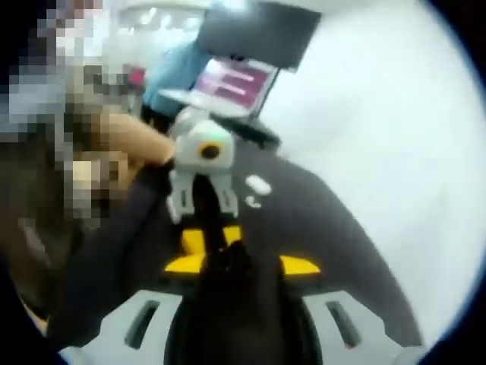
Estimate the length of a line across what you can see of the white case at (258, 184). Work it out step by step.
Actual size ≈ 6.2 cm
Edges: (249, 176), (268, 193)
Apparent size = √((268 − 249)² + (193 − 176)²) = 25 px
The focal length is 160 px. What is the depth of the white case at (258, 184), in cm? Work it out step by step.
Distance = focal length × actual size / apparent size = 160 × 6.2 / 25 = 39.7 cm
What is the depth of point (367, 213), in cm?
48.6
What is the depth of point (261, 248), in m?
0.227
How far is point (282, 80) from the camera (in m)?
1.781
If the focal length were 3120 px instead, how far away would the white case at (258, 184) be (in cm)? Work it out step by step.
Distance = focal length × actual size / apparent size = 3120 × 6.2 / 25 = 773.8 cm
